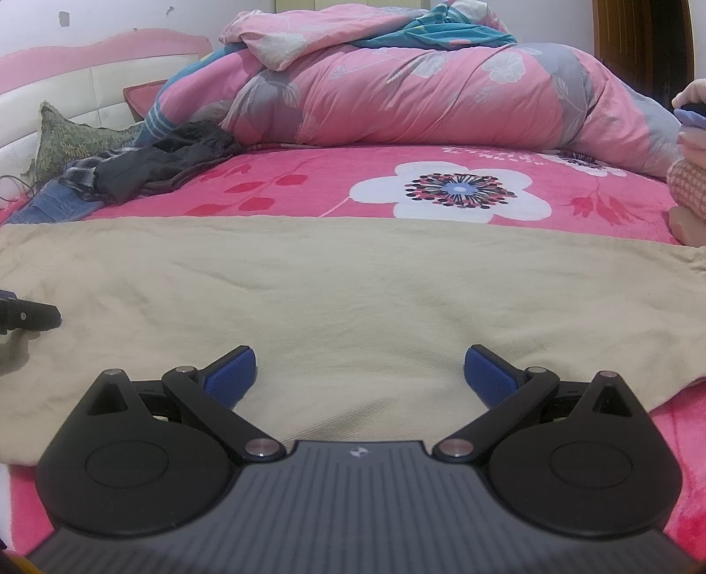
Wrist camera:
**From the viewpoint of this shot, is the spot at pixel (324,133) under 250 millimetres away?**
No

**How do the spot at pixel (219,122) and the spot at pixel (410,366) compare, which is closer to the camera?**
The spot at pixel (410,366)

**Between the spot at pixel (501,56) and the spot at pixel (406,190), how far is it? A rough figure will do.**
442 millimetres

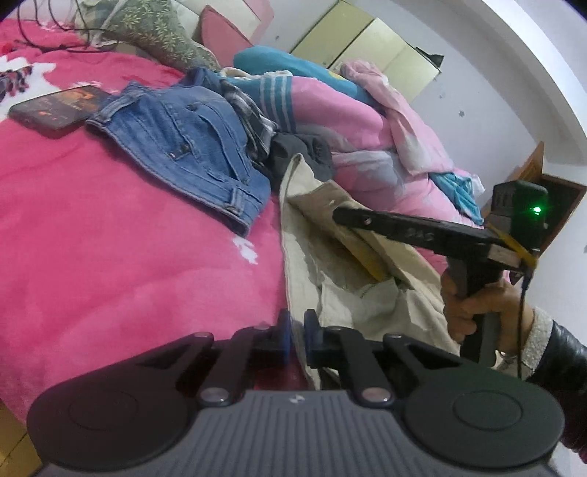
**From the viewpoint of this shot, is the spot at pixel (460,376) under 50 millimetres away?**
No

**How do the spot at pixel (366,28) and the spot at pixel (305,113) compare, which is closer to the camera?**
The spot at pixel (305,113)

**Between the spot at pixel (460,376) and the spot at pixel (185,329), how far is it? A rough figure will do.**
109 millimetres

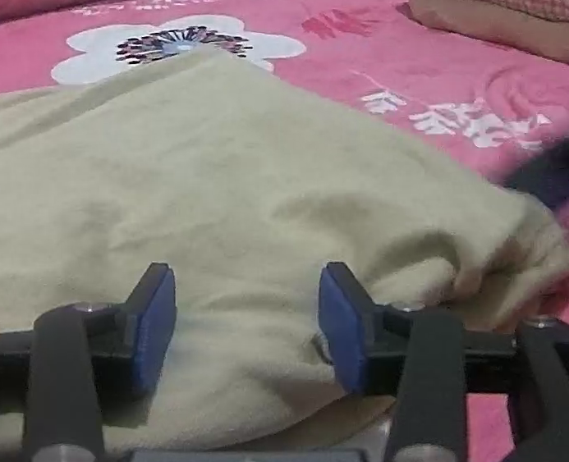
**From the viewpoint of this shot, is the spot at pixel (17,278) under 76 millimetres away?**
No

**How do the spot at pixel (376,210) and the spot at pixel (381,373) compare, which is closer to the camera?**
The spot at pixel (381,373)

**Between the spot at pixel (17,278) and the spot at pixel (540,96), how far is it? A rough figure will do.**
405 millimetres

